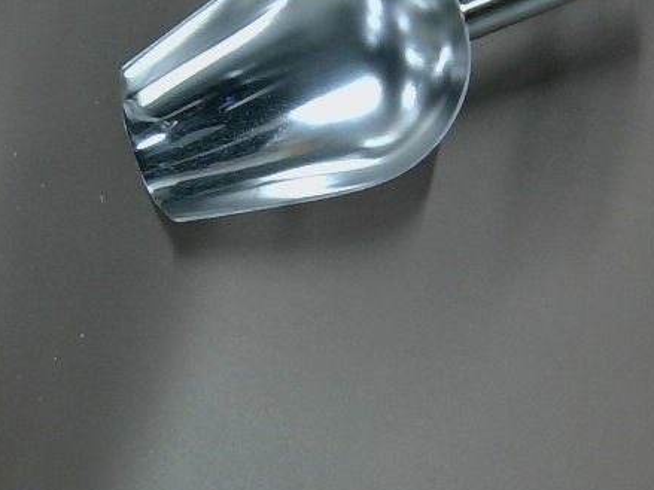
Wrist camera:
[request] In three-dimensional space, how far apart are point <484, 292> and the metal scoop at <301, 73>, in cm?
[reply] 12.5
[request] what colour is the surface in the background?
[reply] dark brownish grey
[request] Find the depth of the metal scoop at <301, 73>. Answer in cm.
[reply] 28.8
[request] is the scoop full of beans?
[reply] no, the scoop is empty
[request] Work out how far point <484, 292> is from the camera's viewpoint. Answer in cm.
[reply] 31.2
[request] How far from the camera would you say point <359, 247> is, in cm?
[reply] 31.0
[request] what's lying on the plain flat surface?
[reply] a shiny scoop
